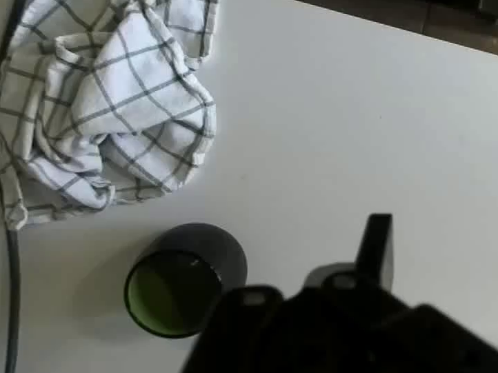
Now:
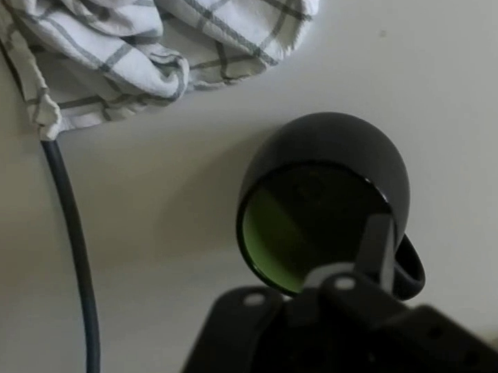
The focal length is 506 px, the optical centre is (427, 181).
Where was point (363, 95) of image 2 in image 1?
[226, 213]
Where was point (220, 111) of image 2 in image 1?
[131, 217]
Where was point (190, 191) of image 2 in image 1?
[102, 268]
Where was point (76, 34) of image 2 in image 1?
[48, 170]
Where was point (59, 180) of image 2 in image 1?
[13, 256]
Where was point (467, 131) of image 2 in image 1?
[293, 239]
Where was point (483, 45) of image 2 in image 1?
[303, 188]
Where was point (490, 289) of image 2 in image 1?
hidden
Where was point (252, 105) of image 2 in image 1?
[153, 215]
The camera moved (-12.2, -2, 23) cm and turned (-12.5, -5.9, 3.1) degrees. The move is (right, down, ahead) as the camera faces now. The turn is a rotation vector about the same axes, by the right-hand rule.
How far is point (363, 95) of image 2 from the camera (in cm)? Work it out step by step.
Match in image 1: (226, 213)
Lens distortion: small
Corrected for the turn = (226, 213) rotated by (12.5, 5.9, -3.1) degrees = (282, 112)
Shift in x = 282 - 363 = -81 px
Pixels from centre = 282 - 427 = -145 px
Depth = (focal length * move right - pixels from centre * move ahead) / shift = (506 * (-12.2) - (-145) * 23) / (-81) = (-6173.2 - (-3335)) / (-81) = -2838.2 / (-81) = 35.0 cm
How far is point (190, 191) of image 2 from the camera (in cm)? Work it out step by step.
Match in image 1: (102, 268)
Lens distortion: small
Corrected for the turn = (102, 268) rotated by (12.5, 5.9, -3.1) degrees = (178, 170)
Shift in y = 170 - 191 = -21 px
Pixels from centre = 170 - 181 = -11 px
Depth = (focal length * move down - pixels from centre * move ahead) / shift = (506 * (-2) - (-11) * 23) / (-21) = (-1012 - (-253)) / (-21) = -759 / (-21) = 36.1 cm
